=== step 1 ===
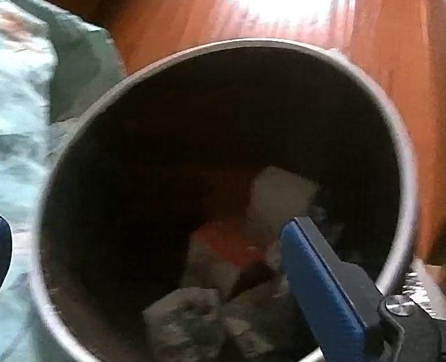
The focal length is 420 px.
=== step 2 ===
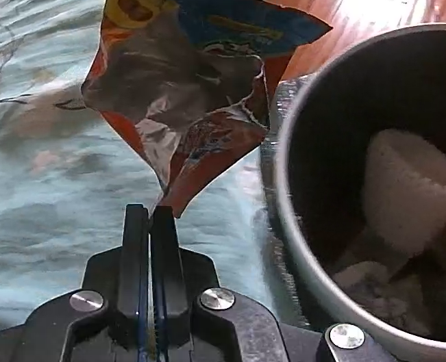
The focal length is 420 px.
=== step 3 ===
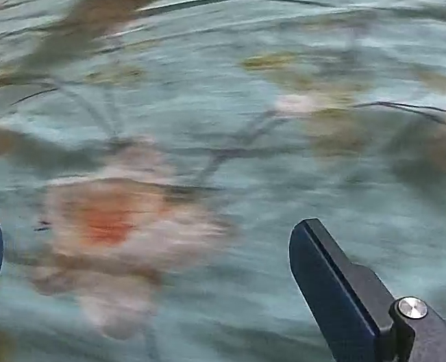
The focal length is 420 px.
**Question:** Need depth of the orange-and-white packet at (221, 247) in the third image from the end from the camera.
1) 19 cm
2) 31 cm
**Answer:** 2) 31 cm

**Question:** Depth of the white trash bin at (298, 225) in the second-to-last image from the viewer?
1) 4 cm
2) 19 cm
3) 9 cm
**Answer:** 2) 19 cm

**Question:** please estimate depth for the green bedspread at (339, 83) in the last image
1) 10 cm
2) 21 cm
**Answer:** 2) 21 cm

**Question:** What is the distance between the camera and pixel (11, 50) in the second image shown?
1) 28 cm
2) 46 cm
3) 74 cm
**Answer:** 1) 28 cm

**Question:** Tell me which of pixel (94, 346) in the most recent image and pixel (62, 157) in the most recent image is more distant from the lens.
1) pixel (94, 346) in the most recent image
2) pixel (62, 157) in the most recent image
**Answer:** 2) pixel (62, 157) in the most recent image

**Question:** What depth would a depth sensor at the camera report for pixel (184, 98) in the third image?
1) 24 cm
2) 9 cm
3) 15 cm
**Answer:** 1) 24 cm

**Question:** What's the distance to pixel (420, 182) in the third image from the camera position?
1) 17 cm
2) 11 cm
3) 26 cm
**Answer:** 1) 17 cm

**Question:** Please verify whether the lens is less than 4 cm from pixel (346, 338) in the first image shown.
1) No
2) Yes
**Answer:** 1) No

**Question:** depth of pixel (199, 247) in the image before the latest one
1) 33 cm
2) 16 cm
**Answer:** 2) 16 cm

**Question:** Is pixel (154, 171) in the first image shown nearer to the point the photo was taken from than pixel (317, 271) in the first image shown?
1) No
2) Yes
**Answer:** 1) No

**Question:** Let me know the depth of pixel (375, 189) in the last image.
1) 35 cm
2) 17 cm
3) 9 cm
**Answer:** 2) 17 cm

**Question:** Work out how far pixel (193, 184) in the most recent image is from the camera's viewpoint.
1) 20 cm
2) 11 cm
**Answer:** 1) 20 cm

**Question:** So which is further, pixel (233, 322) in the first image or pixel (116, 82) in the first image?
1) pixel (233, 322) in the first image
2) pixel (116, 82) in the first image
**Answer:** 2) pixel (116, 82) in the first image

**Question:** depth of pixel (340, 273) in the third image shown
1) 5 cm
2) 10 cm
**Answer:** 2) 10 cm

